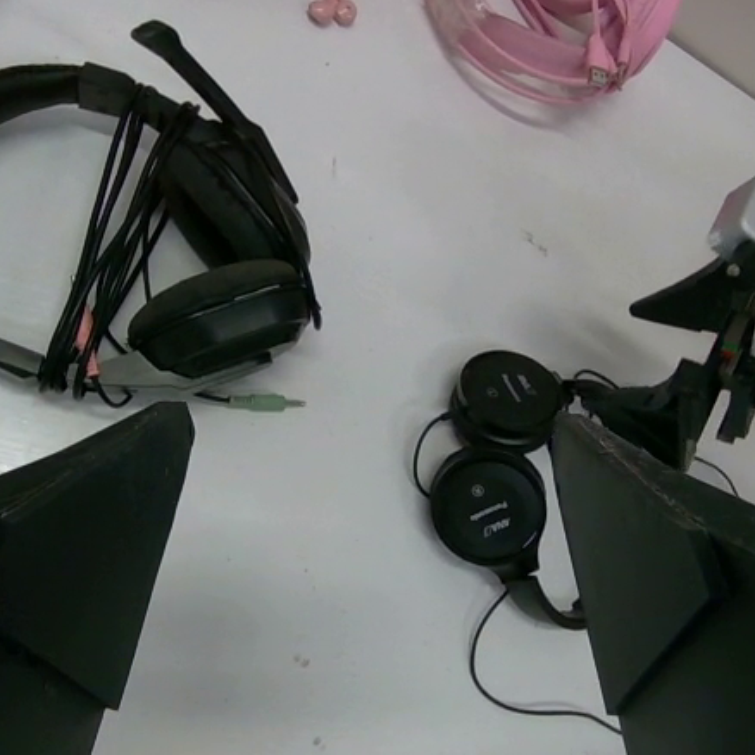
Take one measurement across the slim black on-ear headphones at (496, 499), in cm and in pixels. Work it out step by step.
Physical size ≈ 14.0 cm
Opposite edges: (486, 353), (502, 581)
Size in the image = √((502 - 486)² + (581 - 353)²) = 229 px
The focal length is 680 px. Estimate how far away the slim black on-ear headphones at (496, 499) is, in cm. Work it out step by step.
Distance from the camera = focal length × physical size / size in the image = 680 × 14.0 / 229 = 41.6 cm
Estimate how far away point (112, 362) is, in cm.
30.2
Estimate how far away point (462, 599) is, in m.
0.41
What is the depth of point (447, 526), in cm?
39.1
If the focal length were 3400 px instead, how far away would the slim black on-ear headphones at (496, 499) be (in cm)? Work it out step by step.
Distance from the camera = focal length × physical size / size in the image = 3400 × 14.0 / 229 = 207.9 cm
